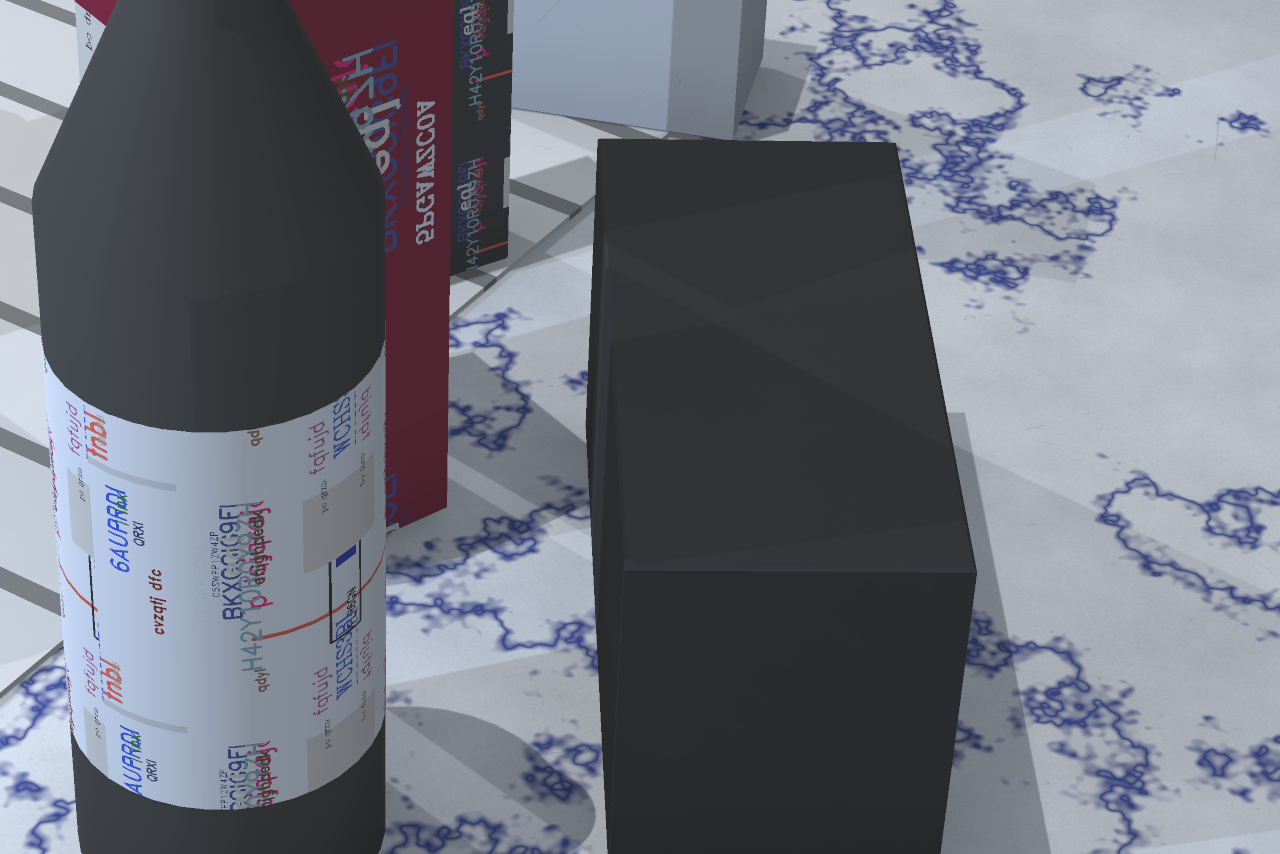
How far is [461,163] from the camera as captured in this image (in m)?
1.036

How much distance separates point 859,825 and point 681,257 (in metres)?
0.155

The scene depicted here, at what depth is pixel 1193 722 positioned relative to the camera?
36.00 inches

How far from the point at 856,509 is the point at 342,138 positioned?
160mm

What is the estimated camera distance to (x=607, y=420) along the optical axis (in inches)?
34.73

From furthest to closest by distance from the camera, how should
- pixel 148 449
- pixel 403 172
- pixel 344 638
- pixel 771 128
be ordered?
pixel 771 128 → pixel 403 172 → pixel 344 638 → pixel 148 449

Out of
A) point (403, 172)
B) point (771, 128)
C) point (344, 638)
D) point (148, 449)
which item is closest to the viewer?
point (148, 449)

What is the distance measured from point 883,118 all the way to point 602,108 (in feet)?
0.306

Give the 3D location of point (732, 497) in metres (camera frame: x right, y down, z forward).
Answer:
(0.022, 0.017, 0.822)

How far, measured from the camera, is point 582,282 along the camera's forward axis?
3.490 feet

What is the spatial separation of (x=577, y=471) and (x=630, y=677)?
6.91 inches

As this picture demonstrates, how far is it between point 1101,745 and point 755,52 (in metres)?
0.328

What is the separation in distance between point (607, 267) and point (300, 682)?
0.511ft

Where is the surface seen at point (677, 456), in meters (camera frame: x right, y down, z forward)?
(0.009, 0.007, 0.834)

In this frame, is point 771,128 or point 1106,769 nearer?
point 1106,769

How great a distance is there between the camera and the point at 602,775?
888 mm

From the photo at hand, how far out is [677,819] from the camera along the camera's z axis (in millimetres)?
848

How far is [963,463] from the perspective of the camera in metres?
0.999

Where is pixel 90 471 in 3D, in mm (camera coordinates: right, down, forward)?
(-120, 10, 766)

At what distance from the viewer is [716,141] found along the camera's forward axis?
94.7cm

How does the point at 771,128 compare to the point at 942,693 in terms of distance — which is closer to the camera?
the point at 942,693

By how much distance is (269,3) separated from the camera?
72.1 cm
